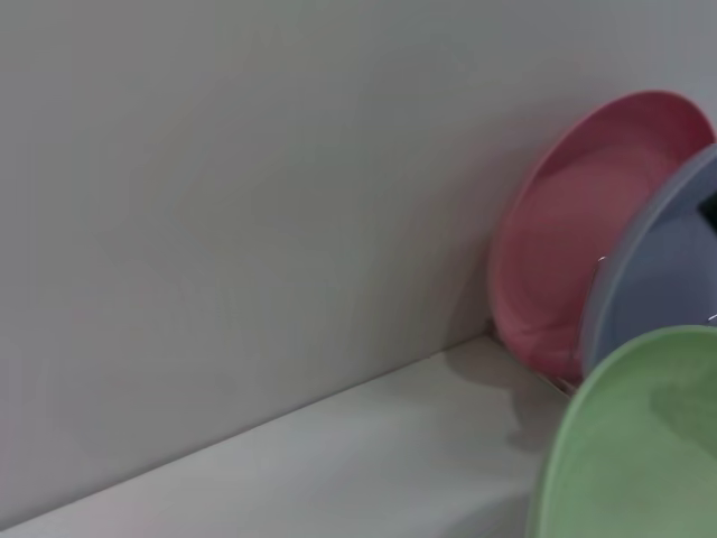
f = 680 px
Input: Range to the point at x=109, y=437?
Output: 0.413m
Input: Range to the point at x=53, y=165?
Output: 0.317m
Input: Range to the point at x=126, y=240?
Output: 0.352m
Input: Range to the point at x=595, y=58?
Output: 0.447m
